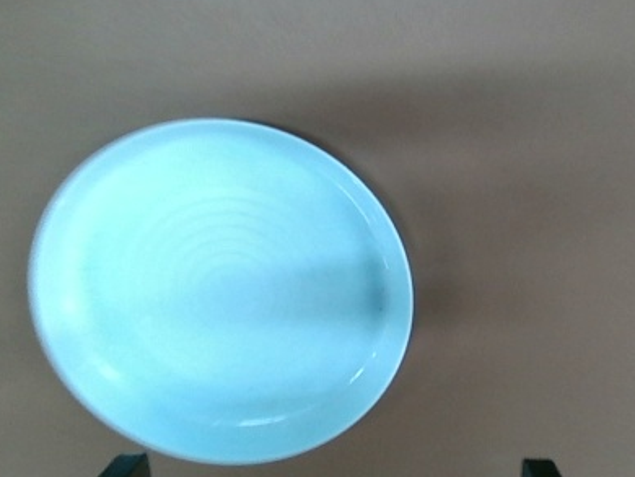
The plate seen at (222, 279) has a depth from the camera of 32 centimetres.
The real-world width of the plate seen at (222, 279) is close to 19 centimetres.
